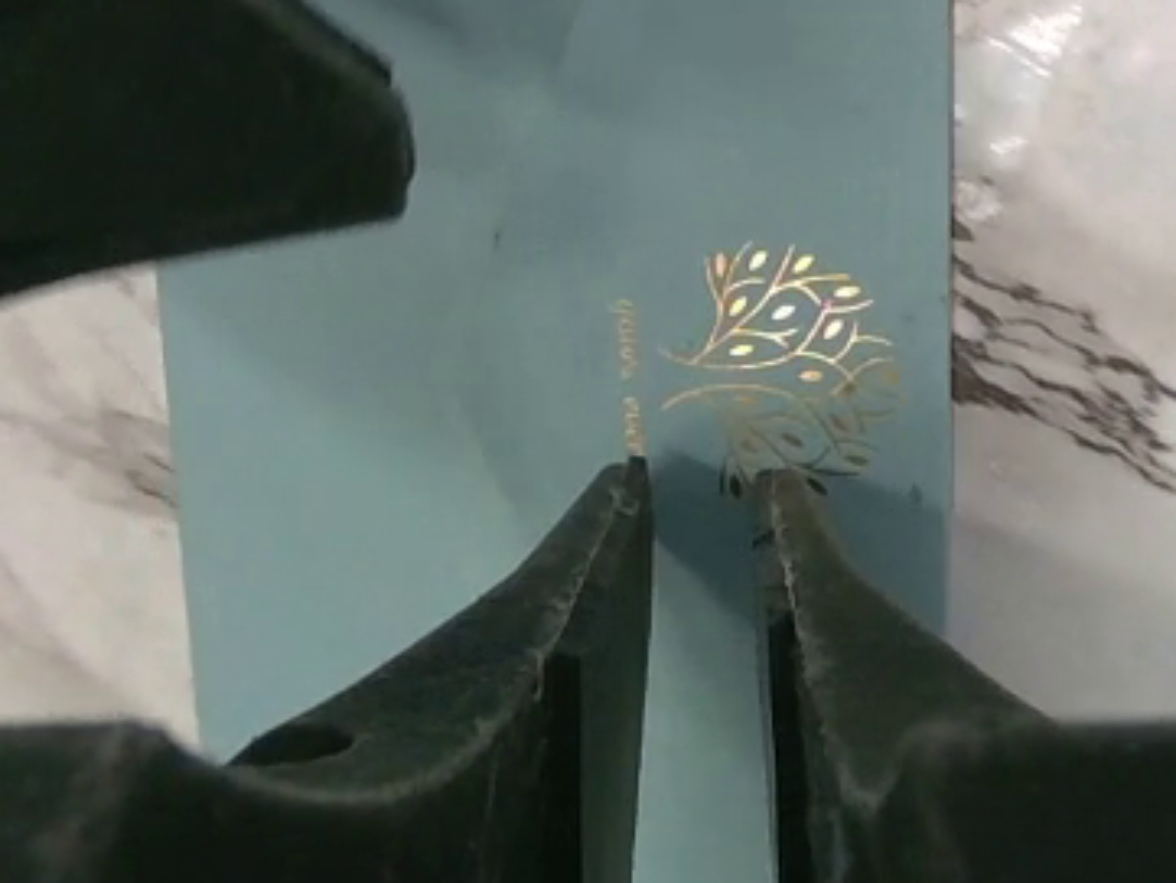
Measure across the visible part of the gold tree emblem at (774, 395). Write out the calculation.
True span ≈ 3.0 cm
Opposite edges: (731, 493), (831, 270)
Span in pixels = √((831 - 731)² + (493 - 270)²) = 244 px
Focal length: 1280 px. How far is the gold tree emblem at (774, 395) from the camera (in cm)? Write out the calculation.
Depth = focal length · true span / span in pixels = 1280 · 3.0 / 244 = 15.7 cm
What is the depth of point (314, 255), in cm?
17.0
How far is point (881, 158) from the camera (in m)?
0.143
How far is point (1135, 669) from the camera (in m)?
0.143
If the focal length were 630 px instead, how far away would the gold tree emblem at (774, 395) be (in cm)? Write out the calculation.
Depth = focal length · true span / span in pixels = 630 · 3.0 / 244 = 7.7 cm
